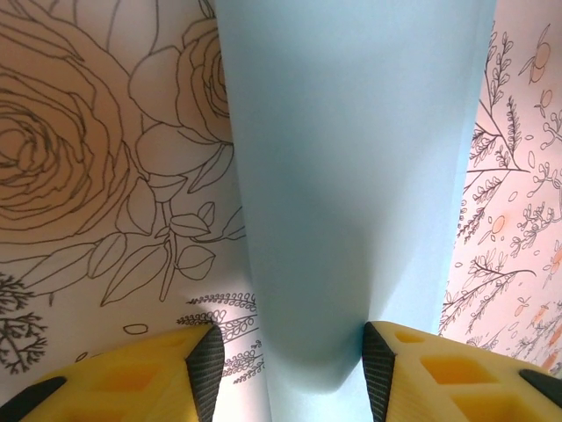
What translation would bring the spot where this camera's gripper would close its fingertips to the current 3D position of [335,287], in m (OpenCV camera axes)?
(0.013, -0.013, 0.004)

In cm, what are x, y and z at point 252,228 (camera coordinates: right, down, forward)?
(-0.8, 0.4, 8.5)

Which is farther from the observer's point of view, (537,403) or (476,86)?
(476,86)

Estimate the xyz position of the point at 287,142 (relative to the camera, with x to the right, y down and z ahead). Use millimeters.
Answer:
(1, -16, 78)

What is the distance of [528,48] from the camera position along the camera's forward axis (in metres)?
0.12

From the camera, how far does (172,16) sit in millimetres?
61

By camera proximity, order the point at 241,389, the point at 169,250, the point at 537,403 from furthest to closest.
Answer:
the point at 241,389, the point at 169,250, the point at 537,403

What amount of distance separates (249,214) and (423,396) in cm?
5.1

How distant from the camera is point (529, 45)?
0.12 metres

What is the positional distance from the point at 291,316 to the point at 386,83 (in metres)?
0.07

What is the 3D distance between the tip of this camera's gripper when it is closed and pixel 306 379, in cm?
2.5

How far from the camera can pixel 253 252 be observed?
0.09 meters

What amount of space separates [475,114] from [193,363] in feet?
0.38

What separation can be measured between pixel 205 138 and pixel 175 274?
0.106 ft

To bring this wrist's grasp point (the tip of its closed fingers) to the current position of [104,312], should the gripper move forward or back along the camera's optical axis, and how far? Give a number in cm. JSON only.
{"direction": "back", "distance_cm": 1.9}

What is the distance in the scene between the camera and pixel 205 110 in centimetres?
7.0

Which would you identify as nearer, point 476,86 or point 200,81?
point 200,81

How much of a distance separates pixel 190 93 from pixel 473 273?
150 mm

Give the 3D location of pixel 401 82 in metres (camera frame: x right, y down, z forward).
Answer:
(0.029, -0.032, 0.085)

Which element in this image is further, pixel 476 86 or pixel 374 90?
pixel 476 86

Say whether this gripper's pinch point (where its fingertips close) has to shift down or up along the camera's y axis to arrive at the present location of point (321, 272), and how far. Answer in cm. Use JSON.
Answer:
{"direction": "up", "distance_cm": 1.8}

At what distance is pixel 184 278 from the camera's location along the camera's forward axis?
0.08 m

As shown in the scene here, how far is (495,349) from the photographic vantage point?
211mm

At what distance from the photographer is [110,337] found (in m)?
0.08

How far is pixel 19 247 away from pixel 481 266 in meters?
0.17

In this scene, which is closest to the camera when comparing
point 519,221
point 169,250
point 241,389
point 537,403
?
point 537,403

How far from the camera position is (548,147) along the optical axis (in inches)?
5.99
